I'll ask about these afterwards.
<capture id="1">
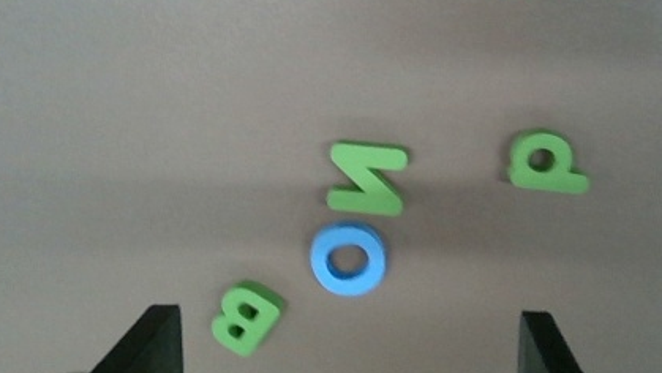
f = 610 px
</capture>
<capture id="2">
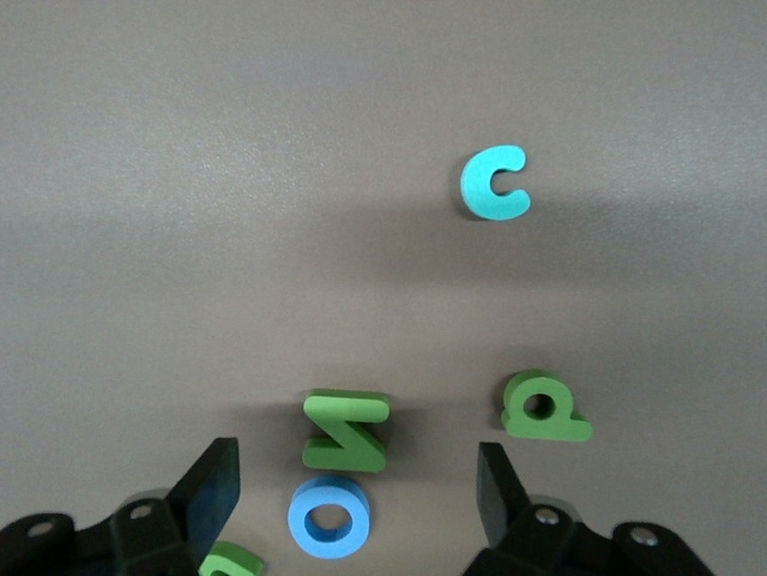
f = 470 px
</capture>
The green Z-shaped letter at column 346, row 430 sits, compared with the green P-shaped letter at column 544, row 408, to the left in the photo.
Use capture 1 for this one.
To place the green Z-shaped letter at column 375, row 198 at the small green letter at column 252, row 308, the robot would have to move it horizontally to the left in the image.
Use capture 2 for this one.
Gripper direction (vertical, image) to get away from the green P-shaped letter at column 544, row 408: down.
